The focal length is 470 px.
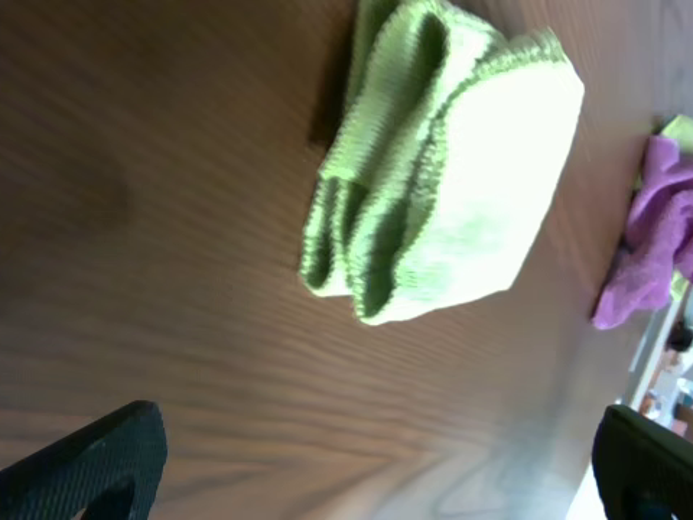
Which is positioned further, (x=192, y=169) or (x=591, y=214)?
(x=591, y=214)

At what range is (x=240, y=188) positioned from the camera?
0.155 m

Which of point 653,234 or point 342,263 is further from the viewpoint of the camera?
point 653,234

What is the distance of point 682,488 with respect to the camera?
65mm

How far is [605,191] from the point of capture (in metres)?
0.431

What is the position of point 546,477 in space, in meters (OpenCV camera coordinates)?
(0.272, 0.296, 0.618)

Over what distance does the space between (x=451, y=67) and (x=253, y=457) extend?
167 millimetres

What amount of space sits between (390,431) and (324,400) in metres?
0.074

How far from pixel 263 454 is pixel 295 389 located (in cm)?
3.0

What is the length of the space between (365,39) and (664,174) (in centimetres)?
45.8

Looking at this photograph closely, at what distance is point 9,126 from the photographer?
0.109 meters

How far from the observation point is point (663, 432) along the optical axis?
7.5cm

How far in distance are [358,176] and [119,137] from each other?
0.232 ft

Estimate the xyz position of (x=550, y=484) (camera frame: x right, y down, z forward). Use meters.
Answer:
(0.295, 0.325, 0.656)

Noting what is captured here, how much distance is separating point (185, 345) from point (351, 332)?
0.082 m

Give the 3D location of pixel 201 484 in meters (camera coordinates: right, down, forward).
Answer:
(-0.055, 0.086, 0.182)

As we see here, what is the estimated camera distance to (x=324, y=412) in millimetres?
223

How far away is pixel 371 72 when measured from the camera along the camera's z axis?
5.62 inches

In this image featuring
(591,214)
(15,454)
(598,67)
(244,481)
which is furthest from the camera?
(591,214)

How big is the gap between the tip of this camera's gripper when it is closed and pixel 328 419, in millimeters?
139

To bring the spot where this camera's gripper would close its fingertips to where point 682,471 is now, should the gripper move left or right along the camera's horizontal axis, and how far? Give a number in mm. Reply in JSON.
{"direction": "right", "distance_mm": 44}

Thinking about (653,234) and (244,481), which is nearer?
(244,481)

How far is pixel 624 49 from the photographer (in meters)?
0.358

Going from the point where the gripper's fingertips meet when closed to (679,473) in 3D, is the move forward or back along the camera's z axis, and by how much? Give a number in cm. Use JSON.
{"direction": "back", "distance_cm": 2.9}

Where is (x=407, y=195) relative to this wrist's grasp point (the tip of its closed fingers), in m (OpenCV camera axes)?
(0.016, -0.056, 0.063)

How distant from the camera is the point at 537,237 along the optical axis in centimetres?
34.4

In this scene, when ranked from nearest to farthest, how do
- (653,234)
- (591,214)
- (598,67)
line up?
1. (598,67)
2. (591,214)
3. (653,234)
